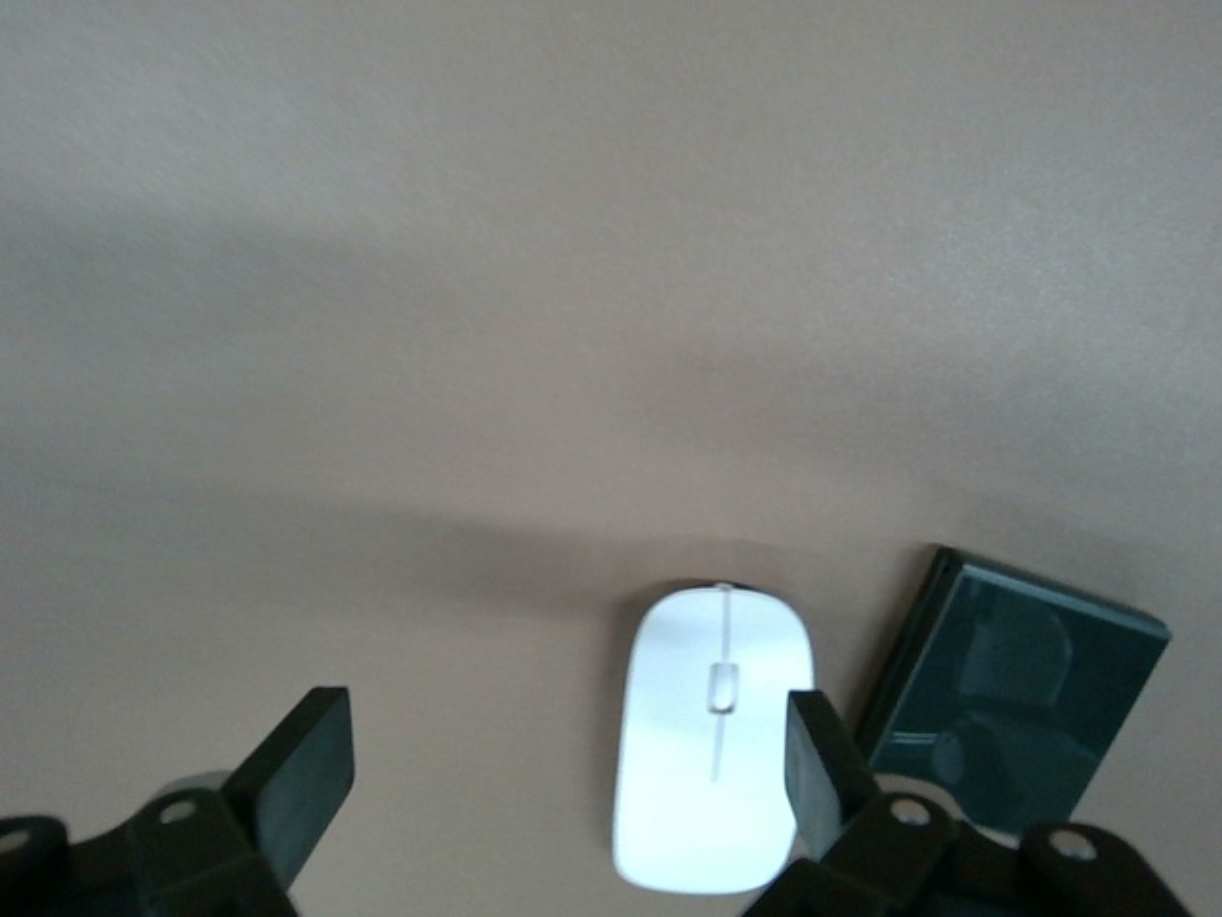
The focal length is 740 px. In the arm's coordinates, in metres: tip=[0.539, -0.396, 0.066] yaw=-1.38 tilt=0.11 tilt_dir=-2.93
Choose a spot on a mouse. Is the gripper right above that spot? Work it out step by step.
Mouse: at (718, 658)
Spot straight below the gripper: (583, 617)
Gap right in the image ≈ 0.040 m
Gap up in the image ≈ -0.005 m
Image right, in the arm's axes = (cos(yaw), sin(yaw)) = (cos(-1.38), sin(-1.38)) = (0.190, -0.982)
Image up, in the arm's axes = (-sin(yaw), cos(yaw)) = (0.982, 0.190)
Move = gap right * image right + gap up * image up = 0.040 * (0.190, -0.982) + (-0.005) * (0.982, 0.190) = (0.003, -0.040) m
New position = tip + move = (0.539, -0.396) + (0.003, -0.040) = (0.542, -0.436) m
Length of the move = sqrt(0.003^2 + (-0.040)^2) = 0.040 m
Lined up (within 0.02 m)? 0.040 >= 0.02, so no
